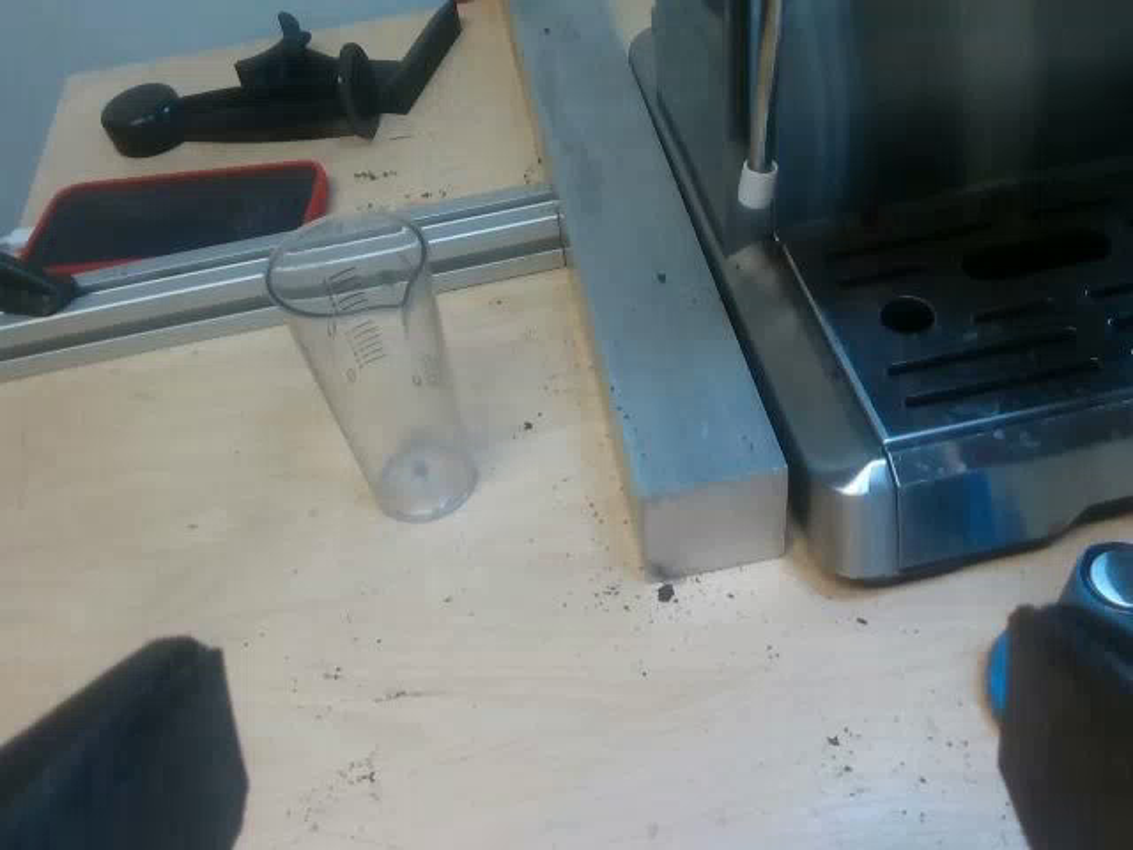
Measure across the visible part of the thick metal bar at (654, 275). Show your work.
Actual size ≈ 5.1 cm
Edges: (581, 294), (707, 263)
Size in the image = √((707 − 581)² + (294 − 263)²) = 130 px
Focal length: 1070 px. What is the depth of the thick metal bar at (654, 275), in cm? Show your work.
Depth = focal length × actual size ÷ size in the image = 1070 × 5.1 ÷ 130 = 42.0 cm
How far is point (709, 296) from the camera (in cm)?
40.7
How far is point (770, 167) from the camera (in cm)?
38.5
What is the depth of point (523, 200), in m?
0.490
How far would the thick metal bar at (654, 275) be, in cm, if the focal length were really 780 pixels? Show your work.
Depth = focal length × actual size ÷ size in the image = 780 × 5.1 ÷ 130 = 30.6 cm
